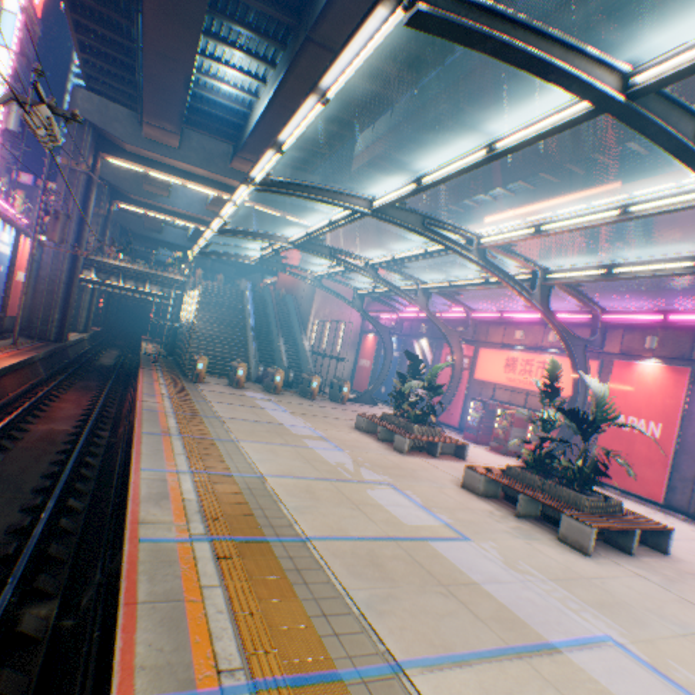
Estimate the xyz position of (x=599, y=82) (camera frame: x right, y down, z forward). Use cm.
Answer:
(310, -324, 564)

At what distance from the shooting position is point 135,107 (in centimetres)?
3007

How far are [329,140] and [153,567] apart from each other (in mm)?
27613

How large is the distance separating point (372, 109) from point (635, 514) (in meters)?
21.6

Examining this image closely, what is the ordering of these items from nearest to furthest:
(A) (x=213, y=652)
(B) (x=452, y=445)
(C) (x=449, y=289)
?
(A) (x=213, y=652) → (B) (x=452, y=445) → (C) (x=449, y=289)

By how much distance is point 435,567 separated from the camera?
6805 millimetres

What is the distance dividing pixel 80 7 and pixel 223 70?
20.5ft

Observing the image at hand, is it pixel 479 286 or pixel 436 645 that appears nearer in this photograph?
pixel 436 645

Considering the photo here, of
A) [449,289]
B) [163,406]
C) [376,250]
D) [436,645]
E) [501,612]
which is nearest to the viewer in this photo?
[436,645]

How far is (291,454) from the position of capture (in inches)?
476

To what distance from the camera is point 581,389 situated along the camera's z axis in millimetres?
15994

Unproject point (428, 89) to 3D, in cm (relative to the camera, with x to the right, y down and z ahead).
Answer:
(427, -1350, 2440)

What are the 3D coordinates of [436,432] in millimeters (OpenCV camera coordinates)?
(3234, 3083, 16290)

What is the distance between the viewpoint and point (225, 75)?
23.8 metres

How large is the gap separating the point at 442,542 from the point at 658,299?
500 inches

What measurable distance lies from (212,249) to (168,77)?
150 ft

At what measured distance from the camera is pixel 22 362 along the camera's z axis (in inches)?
764

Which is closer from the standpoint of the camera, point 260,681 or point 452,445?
point 260,681

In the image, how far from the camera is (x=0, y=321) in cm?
2571

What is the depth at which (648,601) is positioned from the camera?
23.0 ft

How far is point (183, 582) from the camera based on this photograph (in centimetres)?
523

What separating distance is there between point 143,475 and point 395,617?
547 centimetres
